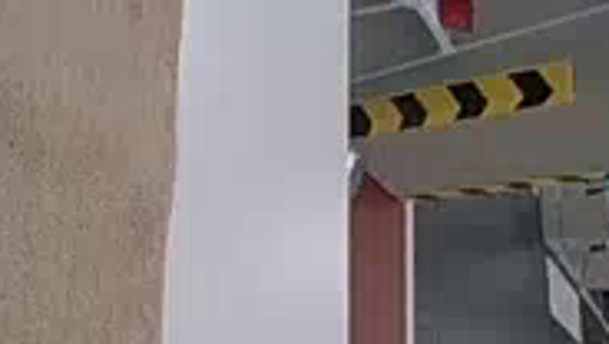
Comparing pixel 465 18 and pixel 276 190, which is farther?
pixel 465 18

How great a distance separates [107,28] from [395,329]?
2779 mm

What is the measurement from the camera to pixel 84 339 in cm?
26.8

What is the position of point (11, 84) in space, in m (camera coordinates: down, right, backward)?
(-0.031, -0.106, -0.255)

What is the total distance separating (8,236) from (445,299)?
3.568 metres

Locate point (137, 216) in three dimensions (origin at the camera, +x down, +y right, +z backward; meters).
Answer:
(0.019, -0.072, -0.302)

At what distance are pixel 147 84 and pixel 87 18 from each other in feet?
0.130

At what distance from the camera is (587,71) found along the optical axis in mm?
2149

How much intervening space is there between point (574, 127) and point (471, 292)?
193.5 cm

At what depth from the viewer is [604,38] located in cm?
213.4

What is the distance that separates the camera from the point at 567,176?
2808 mm

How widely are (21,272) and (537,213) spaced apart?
661.7cm

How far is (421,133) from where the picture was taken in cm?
246.9

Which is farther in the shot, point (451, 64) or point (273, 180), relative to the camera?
point (451, 64)

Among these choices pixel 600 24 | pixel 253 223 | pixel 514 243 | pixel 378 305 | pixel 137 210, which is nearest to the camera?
pixel 137 210

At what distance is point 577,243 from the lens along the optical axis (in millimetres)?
6824

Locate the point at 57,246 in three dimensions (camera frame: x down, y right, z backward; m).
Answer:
(0.028, -0.093, -0.263)

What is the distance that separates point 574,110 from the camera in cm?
229.3

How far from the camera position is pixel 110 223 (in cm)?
28.9

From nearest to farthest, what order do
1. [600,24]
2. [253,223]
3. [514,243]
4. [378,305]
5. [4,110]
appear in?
[4,110] < [253,223] < [600,24] < [378,305] < [514,243]

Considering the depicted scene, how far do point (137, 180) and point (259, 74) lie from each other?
16.7 cm

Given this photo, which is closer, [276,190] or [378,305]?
[276,190]

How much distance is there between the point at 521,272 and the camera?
5574mm
